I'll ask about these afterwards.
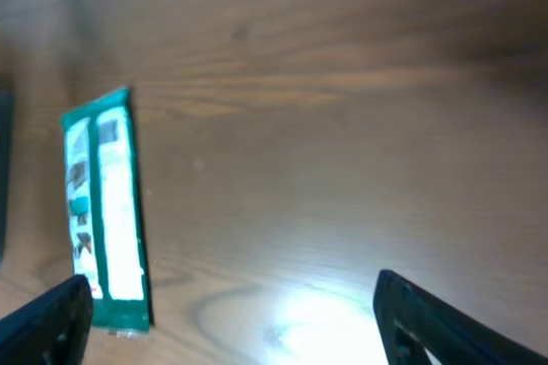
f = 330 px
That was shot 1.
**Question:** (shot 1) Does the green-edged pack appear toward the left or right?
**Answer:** left

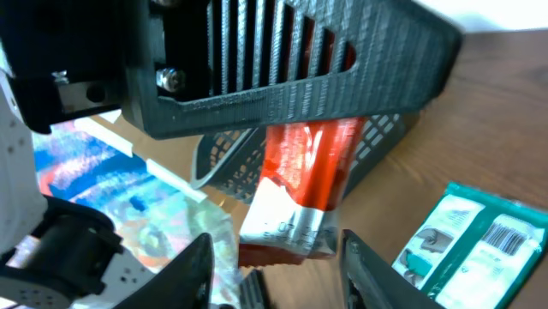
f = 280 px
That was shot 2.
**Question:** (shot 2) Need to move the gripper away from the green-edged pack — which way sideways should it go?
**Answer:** left

